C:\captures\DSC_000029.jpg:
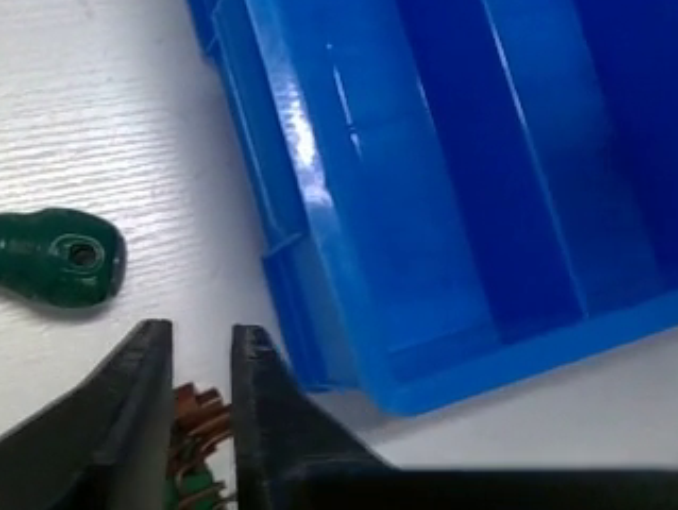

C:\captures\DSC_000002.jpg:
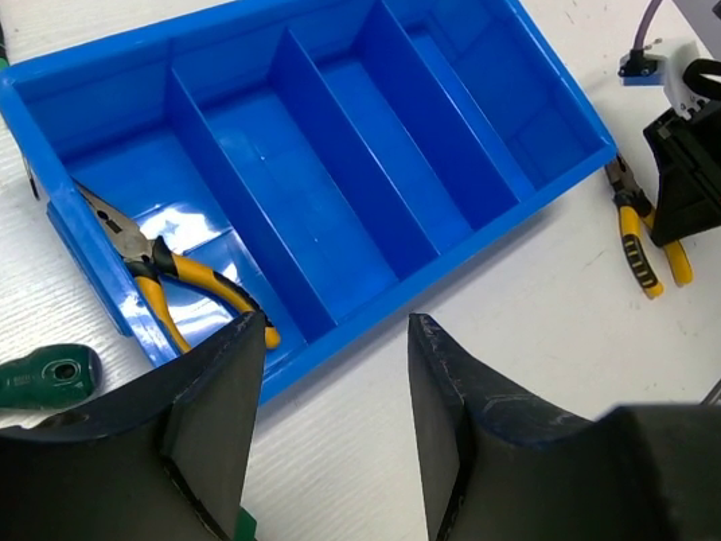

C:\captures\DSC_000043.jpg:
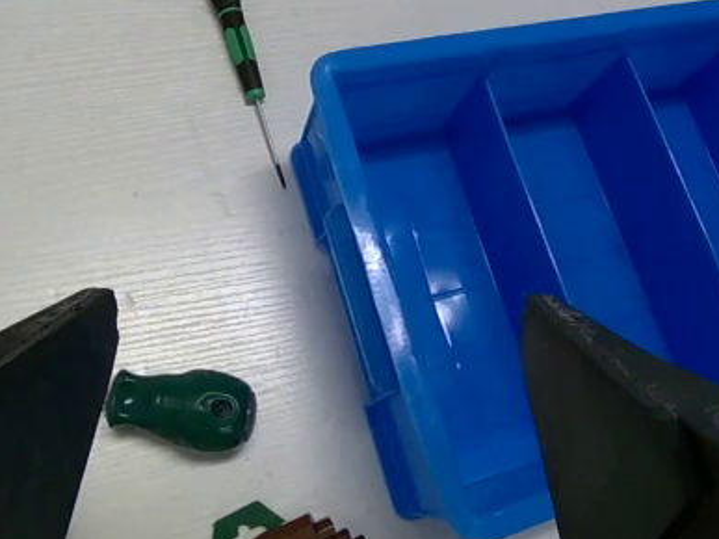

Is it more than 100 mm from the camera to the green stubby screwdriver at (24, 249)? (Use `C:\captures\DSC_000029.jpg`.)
yes
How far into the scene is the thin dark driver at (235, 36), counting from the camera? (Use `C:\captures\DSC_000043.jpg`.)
It's roughly 372 mm from the lens.
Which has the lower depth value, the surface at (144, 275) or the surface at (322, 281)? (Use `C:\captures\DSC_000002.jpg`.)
It looks like the surface at (144, 275) is nearer.
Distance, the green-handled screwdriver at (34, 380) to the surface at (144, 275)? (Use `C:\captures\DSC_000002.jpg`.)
approx 77 mm
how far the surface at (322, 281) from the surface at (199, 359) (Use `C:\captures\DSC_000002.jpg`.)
roughly 254 mm
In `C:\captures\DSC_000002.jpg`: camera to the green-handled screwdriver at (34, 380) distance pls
It's 258 mm away.
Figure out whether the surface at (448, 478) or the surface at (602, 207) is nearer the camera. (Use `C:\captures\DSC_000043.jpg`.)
The surface at (448, 478) is closer to the camera.
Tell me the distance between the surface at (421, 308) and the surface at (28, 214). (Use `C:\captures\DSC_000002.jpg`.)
About 260 mm, straight-line.
